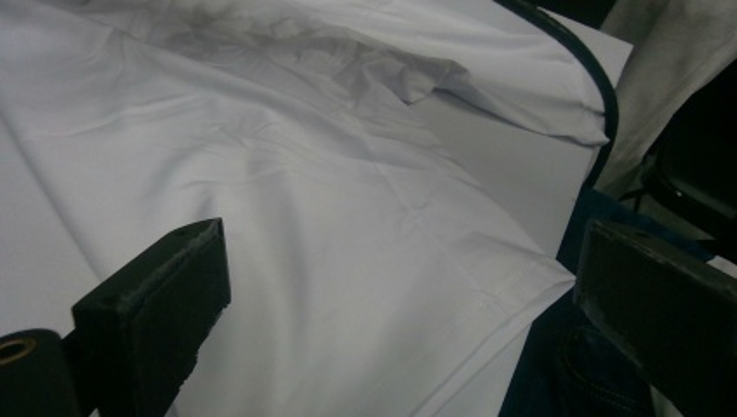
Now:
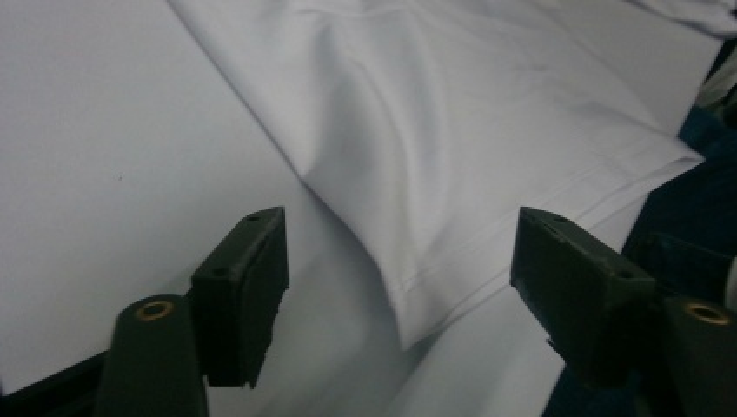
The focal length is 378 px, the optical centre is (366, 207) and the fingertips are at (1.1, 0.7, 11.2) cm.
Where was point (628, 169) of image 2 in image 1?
[507, 302]
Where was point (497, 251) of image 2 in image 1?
out of view
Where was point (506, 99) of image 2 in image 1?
[385, 243]
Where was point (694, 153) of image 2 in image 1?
[569, 275]
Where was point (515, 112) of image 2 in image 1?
[394, 257]
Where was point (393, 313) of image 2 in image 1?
out of view
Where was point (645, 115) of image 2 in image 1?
[525, 239]
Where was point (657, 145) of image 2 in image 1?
[534, 272]
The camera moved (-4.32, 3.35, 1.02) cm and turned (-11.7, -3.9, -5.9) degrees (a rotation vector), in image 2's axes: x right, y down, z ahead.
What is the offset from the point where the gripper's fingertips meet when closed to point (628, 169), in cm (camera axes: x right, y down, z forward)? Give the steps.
Match in image 1: (507, 302)
Lens distortion: small
Without the rotation = (507, 302) rotated by (11.7, 3.9, 5.9) degrees = (525, 240)
Shift in x = 525 - 628 = -103 px
Pixels from centre = 525 - 366 = 159 px
Depth = (focal length × move right - pixels from centre × move ahead) / shift = (378 × (-4.32) - 159 × 1.02) / (-103) = (-1632.96 - 162.18) / (-103) = -1795.14 / (-103) = 17.4 cm
Right of the camera = (x - centre x) × depth / focal length = (628 - 366) × 17.4 / 378 = 12.1 cm
Down from the camera = (y - centre y) × depth / focal length = (169 - 207) × 17.4 / 378 = -1.7 cm
From the fingertips = (right, down, depth) - fingertips = (12.1, -1.7, 17.4) - (1.1, 0.7, 11.2) = (11.0, -2.4, 6.2) cm
Is that point where the fingertips would close? no
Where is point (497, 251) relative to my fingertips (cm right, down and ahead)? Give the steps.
Match in image 1: out of view, so can't triangulate
Depth ≈ 13.7 cm
Right of the camera = (x - centre x) × depth / focal length = (497 - 366) × 13.7 / 378 = 4.7 cm
Down from the camera = (y - centre y) × depth / focal length = (251 - 207) × 13.7 / 378 = 1.6 cm
From the fingertips = (right, down, depth) - fingertips = (4.7, 1.6, 13.7) - (1.1, 0.7, 11.2) = (3.6, 0.9, 2.5) cm
Is that point where the fingertips would close? no
